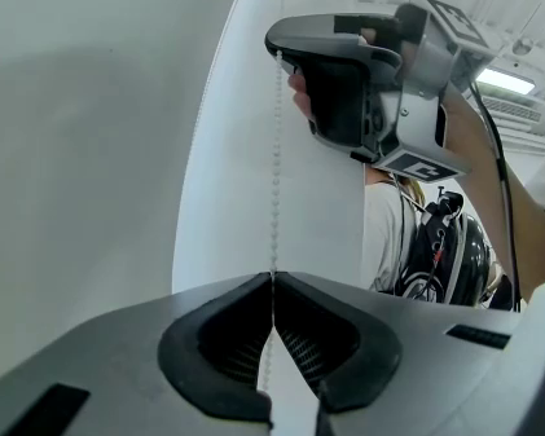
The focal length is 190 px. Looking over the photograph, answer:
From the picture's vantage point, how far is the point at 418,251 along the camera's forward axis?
1.656ft

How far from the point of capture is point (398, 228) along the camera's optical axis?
0.512 m

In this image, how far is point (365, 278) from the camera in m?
0.540

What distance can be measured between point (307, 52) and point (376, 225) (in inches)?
19.68

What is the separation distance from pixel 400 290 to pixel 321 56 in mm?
643

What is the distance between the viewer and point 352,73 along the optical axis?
116 millimetres

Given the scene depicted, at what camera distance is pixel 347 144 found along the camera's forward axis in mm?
145

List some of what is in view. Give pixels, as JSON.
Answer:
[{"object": "bead chain", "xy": [275, 172]}]

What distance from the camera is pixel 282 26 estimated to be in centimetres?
10.6

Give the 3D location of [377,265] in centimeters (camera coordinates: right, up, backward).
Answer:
(29.3, -14.3, -52.3)

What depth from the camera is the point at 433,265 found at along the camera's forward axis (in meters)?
0.472

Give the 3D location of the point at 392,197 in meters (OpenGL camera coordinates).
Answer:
(0.354, 0.050, -0.523)

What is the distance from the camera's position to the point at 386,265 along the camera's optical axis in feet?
1.718
